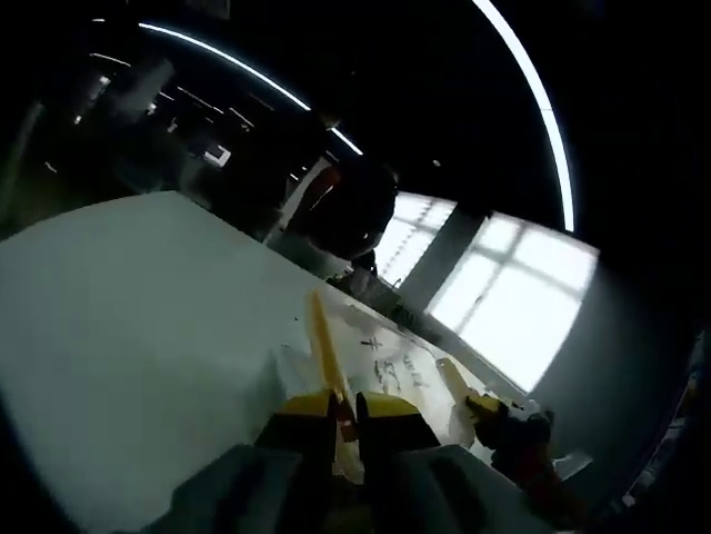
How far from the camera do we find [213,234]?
1.908 ft

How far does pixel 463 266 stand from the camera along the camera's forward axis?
114.11 inches

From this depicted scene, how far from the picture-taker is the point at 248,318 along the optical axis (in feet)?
1.136

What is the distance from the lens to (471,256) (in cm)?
285.9

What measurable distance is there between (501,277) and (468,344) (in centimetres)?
89.2

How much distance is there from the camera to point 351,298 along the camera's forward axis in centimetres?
114.2

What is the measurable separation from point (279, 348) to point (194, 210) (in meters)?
0.617

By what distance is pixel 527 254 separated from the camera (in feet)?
7.302

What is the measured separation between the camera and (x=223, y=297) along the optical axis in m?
0.343

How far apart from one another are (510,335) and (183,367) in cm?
266.5

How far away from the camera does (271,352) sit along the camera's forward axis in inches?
12.17

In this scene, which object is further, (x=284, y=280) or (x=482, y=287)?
(x=482, y=287)

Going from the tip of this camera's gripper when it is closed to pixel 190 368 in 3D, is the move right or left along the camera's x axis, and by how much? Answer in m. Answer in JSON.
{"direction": "left", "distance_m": 0.153}

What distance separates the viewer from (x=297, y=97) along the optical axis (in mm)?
2986

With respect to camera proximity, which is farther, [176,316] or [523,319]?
[523,319]

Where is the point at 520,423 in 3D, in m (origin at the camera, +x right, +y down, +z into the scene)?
(0.218, 0.183, 0.202)

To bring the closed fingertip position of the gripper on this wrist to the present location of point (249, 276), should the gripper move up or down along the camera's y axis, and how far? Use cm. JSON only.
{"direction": "up", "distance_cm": 6.2}

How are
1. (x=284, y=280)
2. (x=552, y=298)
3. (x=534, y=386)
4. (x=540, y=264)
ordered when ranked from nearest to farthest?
(x=284, y=280), (x=534, y=386), (x=552, y=298), (x=540, y=264)

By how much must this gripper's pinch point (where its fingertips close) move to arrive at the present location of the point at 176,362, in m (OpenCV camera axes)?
(-0.165, 0.026, 0.044)

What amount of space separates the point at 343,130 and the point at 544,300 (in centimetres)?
404.0

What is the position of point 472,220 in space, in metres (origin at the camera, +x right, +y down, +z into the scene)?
(1.762, -0.881, 3.021)

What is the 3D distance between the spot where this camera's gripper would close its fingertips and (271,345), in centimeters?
23.8

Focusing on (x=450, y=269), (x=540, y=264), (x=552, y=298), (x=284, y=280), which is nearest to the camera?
(x=284, y=280)

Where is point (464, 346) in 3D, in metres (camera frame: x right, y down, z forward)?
(1.286, 0.740, 2.381)

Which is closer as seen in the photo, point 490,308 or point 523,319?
point 523,319

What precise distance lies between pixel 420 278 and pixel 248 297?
314.8cm

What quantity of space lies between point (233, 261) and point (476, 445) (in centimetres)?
73.6
